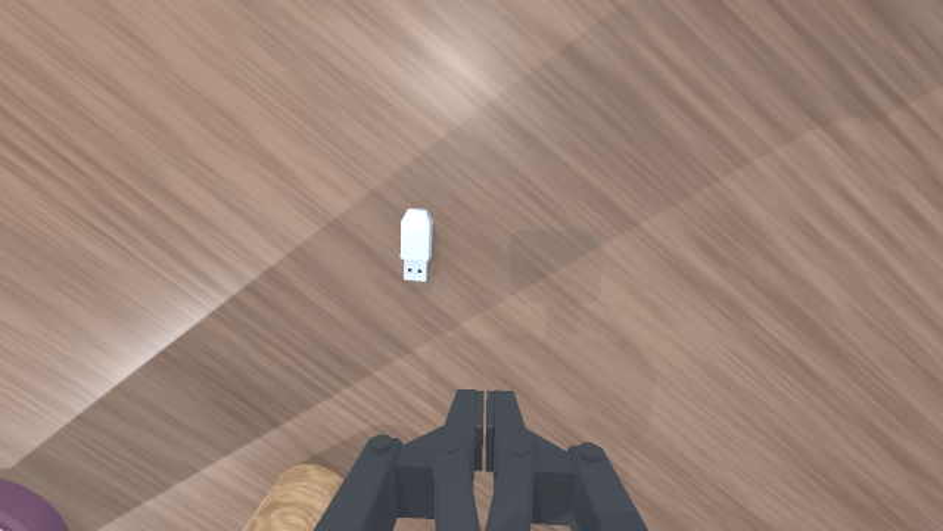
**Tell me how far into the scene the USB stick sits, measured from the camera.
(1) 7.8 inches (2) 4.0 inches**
1

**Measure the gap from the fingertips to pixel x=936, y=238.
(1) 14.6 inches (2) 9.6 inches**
2

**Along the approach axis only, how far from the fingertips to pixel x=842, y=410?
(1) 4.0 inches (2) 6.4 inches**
1

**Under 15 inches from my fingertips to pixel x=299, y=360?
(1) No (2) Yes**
2

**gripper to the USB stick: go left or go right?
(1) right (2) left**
2

